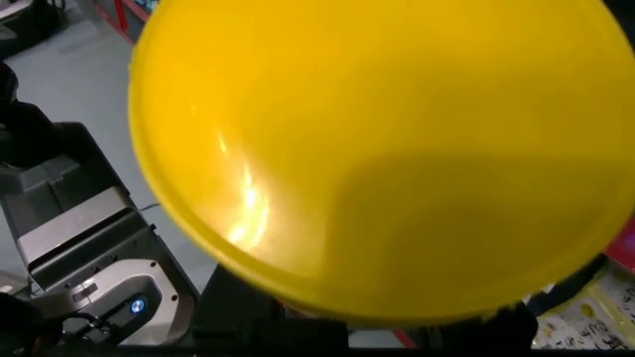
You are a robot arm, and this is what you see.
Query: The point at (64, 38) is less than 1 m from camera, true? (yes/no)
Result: no
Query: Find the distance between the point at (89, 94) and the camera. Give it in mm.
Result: That's 1842 mm.
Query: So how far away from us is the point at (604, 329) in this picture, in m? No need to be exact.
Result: Somewhere near 0.57 m.
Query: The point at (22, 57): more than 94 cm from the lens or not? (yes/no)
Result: yes
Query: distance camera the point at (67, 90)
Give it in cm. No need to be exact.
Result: Close to 188 cm.
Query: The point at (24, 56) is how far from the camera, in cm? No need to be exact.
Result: I'd say 209 cm.
